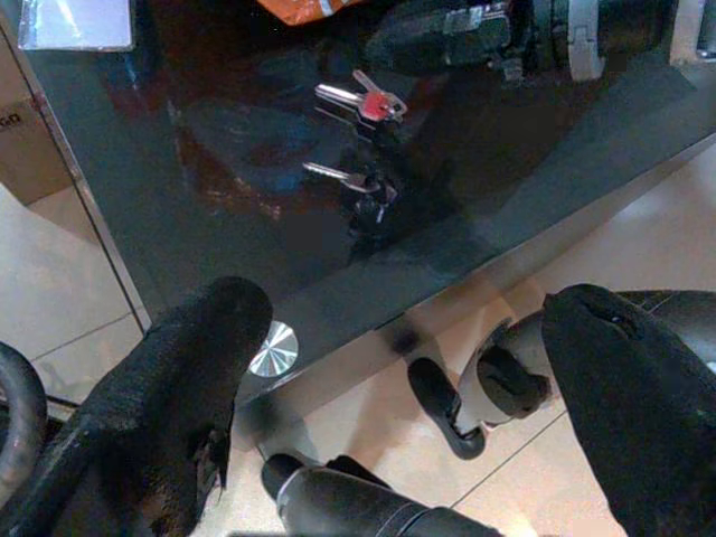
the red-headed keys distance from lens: 28.2 cm
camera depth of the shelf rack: Can't see any shelf rack
